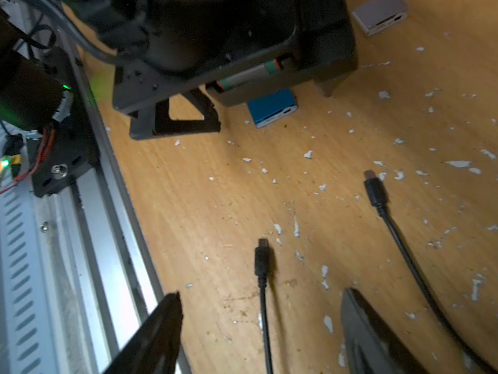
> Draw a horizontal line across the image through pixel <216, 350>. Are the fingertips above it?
yes
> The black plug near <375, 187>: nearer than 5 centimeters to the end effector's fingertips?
no
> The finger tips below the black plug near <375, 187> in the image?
yes
